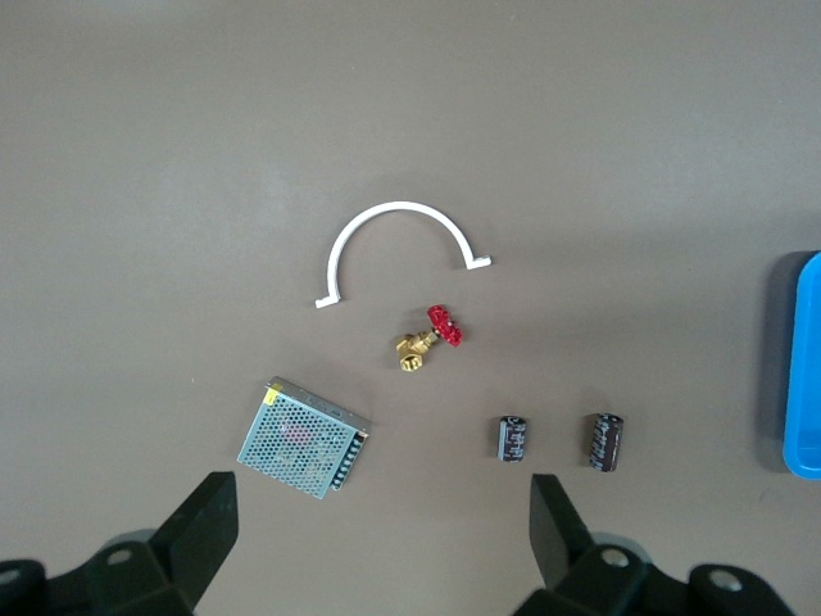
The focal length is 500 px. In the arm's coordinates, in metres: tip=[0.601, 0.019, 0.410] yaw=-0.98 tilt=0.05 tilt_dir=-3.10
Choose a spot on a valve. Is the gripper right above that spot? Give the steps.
Valve: at (412, 347)
Where the gripper would land: (415, 320)
Offset right in the picture: about -0.003 m
Offset up in the picture: about -0.027 m
Picture right, in the arm's axes = (cos(yaw), sin(yaw)) = (cos(-0.98), sin(-0.98)) = (0.557, -0.830)
Picture up, in the arm's axes = (-sin(yaw), cos(yaw)) = (0.830, 0.557)
Move = offset right * picture right + offset up * picture up = -0.003 * (0.557, -0.830) + (-0.027) * (0.830, 0.557) = (-0.024, -0.013) m
Goal = tip + move = (0.601, 0.019) + (-0.024, -0.013) = (0.577, 0.006) m
Length of the move = sqrt((-0.024)^2 + (-0.013)^2) = 0.027 m
Lined up (within 0.02 m)? 0.027 >= 0.02, so no
